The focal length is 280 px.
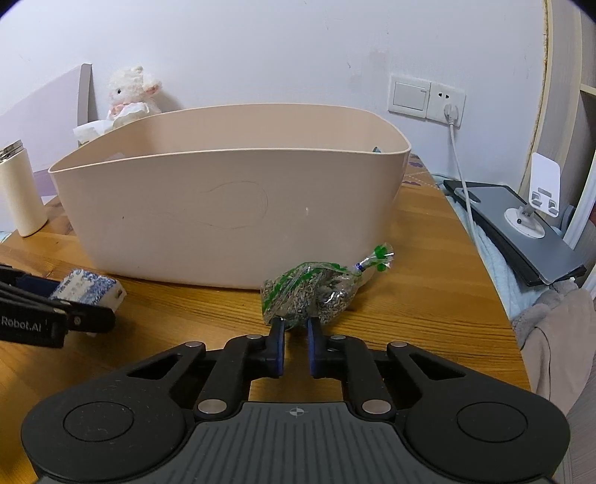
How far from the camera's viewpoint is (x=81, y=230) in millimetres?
183

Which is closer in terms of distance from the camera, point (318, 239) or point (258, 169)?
point (258, 169)

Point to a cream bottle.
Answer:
[21,194]

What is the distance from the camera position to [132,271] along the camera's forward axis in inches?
8.26

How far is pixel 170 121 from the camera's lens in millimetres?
302

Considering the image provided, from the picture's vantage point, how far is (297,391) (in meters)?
0.157

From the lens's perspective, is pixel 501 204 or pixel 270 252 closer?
pixel 270 252

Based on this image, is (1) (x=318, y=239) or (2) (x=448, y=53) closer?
(1) (x=318, y=239)

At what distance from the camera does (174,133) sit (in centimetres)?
31.3

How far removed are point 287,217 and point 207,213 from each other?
49 mm

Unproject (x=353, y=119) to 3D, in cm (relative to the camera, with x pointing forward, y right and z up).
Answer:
(28.6, 6.3, 16.2)

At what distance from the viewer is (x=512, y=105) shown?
42.6 cm

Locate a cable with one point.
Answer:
[460,175]

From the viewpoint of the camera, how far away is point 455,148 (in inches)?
21.04

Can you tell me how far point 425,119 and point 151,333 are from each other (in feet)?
2.058

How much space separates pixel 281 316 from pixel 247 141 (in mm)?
260

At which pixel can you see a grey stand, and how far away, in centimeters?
(518,227), 39.4 centimeters

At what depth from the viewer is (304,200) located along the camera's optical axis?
15.5cm

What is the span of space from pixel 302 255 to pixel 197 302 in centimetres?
9.4

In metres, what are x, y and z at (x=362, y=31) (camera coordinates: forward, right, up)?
(0.410, 0.129, 0.466)
